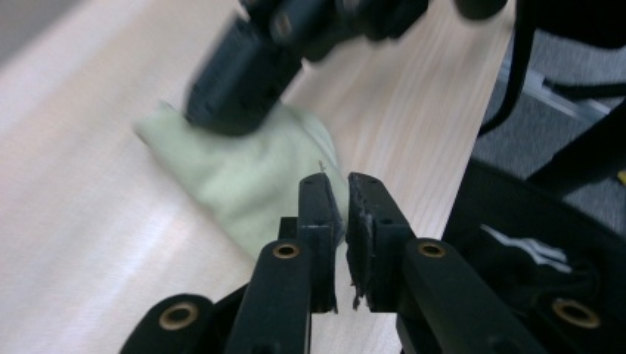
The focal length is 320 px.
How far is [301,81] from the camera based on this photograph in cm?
17.3

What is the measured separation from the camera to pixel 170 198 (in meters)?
0.14

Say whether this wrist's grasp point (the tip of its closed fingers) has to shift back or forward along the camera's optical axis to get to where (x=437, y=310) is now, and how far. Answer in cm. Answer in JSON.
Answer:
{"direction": "back", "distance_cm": 6.1}

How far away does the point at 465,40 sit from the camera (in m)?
0.21

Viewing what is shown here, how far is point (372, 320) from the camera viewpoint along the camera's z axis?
13.6cm

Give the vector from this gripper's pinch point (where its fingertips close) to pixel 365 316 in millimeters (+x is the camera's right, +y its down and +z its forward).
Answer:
(13, 52, 22)

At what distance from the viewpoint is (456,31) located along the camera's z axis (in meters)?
0.21

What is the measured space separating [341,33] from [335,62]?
94 mm

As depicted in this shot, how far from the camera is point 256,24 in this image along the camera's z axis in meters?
0.10

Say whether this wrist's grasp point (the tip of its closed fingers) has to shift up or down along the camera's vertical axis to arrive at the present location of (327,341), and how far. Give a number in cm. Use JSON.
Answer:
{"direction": "down", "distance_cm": 5.9}

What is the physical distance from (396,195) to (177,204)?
0.334 feet

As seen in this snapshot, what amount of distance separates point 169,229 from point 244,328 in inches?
3.89

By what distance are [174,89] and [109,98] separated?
2.9 centimetres

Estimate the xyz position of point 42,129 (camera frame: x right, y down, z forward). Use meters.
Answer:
(-0.119, -0.021, 0.139)

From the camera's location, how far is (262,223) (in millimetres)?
112

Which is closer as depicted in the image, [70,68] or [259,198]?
[259,198]

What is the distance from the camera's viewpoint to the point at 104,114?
0.15 metres

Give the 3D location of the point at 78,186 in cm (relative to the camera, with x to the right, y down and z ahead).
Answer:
(-9.8, 0.4, 13.3)

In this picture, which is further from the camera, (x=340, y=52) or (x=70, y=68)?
(x=340, y=52)

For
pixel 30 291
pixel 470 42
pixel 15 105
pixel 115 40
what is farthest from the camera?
pixel 470 42

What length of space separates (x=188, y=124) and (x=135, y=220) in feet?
0.16

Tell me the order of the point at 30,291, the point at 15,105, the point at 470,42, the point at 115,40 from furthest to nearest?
the point at 470,42, the point at 115,40, the point at 15,105, the point at 30,291

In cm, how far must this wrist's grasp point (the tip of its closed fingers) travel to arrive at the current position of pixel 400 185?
5.9

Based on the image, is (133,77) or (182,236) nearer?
(182,236)

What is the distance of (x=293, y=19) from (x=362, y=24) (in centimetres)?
1.9

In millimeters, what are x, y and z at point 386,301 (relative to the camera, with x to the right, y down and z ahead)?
(17, 30, 76)

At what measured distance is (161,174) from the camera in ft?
0.46
